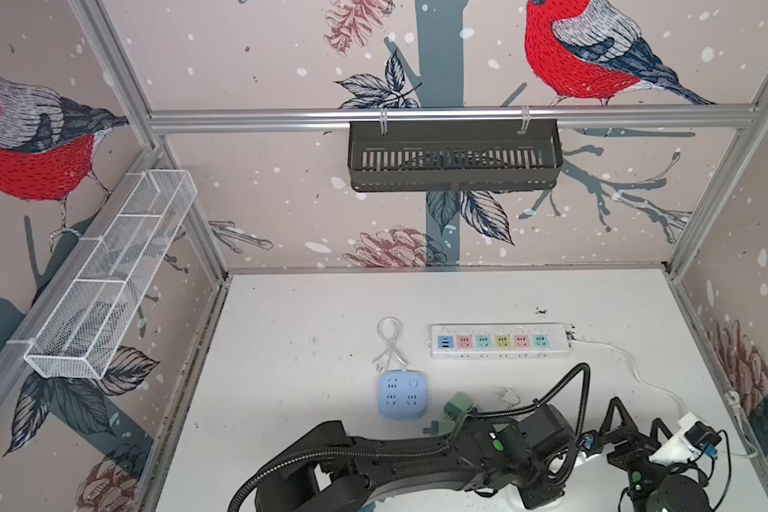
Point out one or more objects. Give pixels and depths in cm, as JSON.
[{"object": "blue square socket hub", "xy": [402, 393], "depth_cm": 98.2}, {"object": "white power strip cable", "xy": [648, 385], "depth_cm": 101.0}, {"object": "green plug adapter", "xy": [461, 402], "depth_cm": 98.4}, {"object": "white multicolour power strip", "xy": [447, 340], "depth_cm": 105.4}, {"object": "white blue hub cable", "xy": [389, 328], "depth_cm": 111.3}]
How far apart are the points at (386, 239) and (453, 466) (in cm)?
76.1
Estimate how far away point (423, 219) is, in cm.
115.8
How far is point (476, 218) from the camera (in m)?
1.18
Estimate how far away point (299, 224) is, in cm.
117.7
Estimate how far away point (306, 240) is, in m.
1.21
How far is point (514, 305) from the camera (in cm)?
115.7
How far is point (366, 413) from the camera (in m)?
0.98
